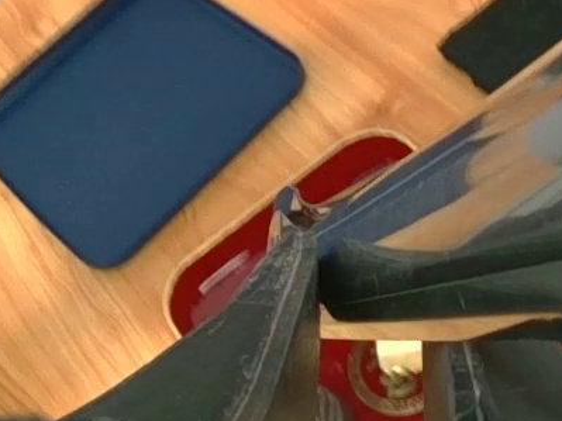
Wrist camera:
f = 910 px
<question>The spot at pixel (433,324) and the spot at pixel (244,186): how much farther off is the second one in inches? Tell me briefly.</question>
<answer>I'd say 18.1 in.</answer>
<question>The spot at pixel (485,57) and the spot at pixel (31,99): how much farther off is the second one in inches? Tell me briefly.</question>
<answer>I'd say 4.8 in.</answer>
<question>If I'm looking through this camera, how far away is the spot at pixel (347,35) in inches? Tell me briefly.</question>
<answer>23.4 in, roughly.</answer>
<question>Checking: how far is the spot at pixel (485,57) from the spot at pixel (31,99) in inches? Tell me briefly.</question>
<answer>roughly 12.7 in</answer>
